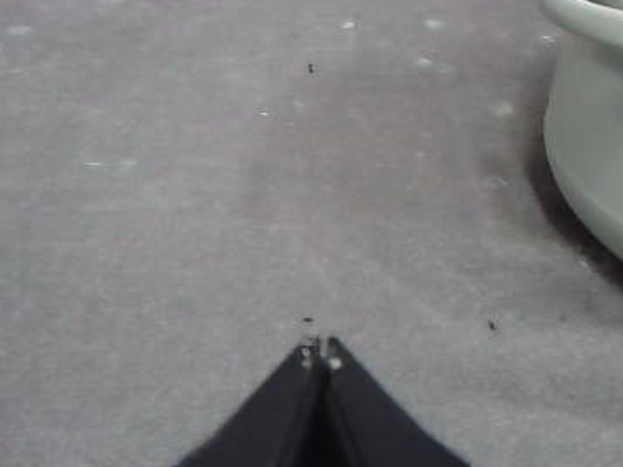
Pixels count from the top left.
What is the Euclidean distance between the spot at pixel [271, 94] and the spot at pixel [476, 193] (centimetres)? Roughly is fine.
15 centimetres
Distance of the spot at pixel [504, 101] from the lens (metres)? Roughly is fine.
0.47 metres
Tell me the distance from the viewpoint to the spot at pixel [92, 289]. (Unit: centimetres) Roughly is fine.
32 centimetres
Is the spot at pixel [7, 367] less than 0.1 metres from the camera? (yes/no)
no
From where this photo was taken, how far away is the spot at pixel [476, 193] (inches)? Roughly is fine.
15 inches
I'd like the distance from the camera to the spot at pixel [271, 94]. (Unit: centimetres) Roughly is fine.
48 centimetres
